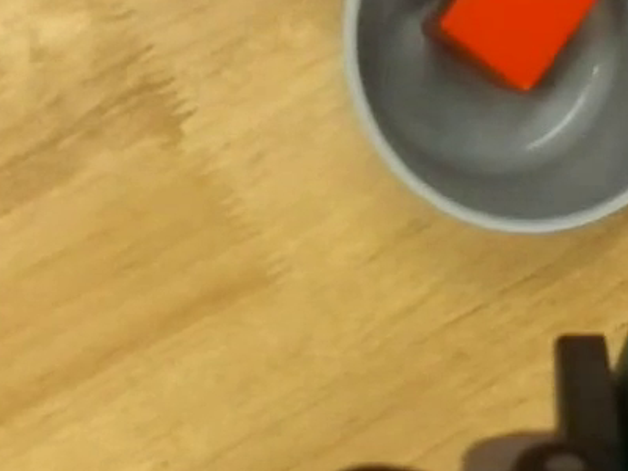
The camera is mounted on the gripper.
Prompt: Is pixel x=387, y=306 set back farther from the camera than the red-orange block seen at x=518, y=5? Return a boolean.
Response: true

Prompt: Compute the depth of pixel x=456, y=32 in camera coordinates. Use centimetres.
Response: 27.8 cm

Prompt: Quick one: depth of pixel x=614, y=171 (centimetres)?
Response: 27.8 cm

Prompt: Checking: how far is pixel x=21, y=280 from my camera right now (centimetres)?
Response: 32.0 cm

